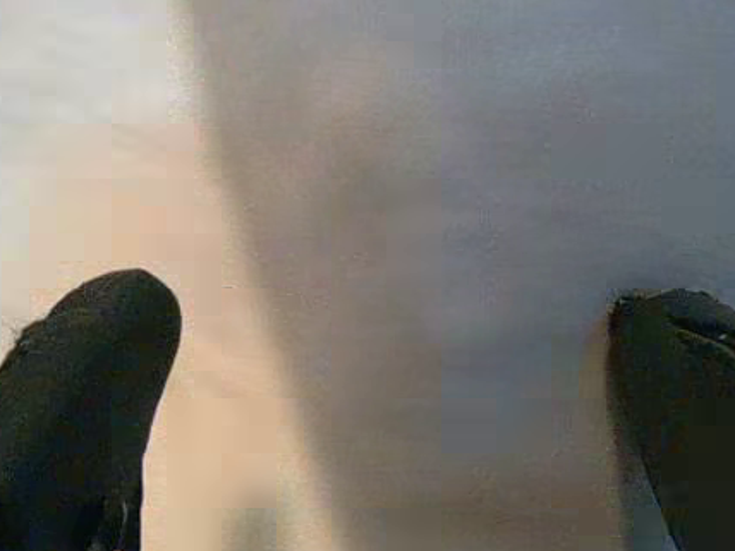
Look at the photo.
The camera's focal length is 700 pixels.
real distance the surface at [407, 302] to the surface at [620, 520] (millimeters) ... 44
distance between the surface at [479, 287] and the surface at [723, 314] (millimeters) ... 34
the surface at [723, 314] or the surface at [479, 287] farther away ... surface at [479, 287]
